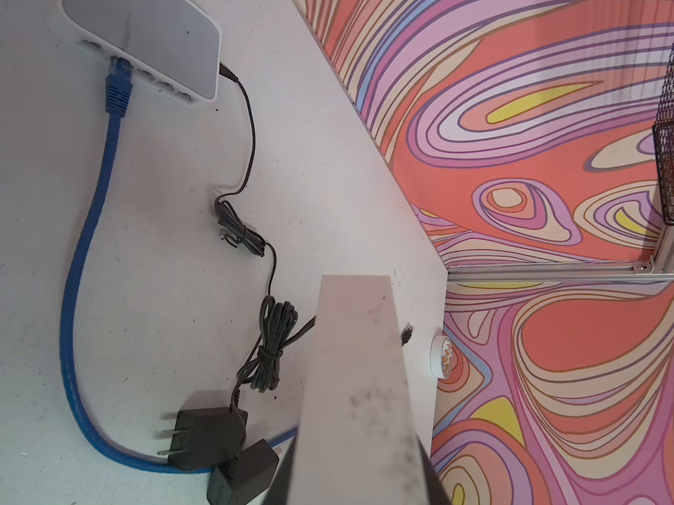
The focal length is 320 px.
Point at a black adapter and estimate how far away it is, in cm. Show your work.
Location: (242, 477)
Edges: (228, 461), (255, 497)
Apparent size = √((255 - 228)² + (497 - 461)²) = 45 px
Actual size ≈ 3.9 cm
Depth = focal length · actual size / apparent size = 320 · 3.9 / 45 = 27.7 cm
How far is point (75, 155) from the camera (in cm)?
20.5
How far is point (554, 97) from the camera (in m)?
0.470
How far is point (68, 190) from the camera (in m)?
0.201
